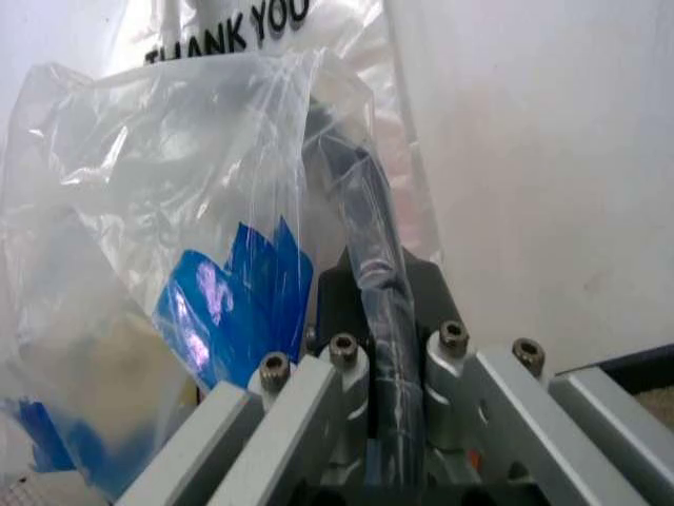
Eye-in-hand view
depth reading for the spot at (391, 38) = 0.312 m.
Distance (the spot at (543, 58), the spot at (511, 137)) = 0.062 m.
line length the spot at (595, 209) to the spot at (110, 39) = 0.553 m.
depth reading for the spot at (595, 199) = 0.381 m.
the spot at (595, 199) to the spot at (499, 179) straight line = 0.110 m.
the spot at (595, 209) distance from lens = 0.385 m.
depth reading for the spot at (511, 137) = 0.364 m.
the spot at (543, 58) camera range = 0.334 m.
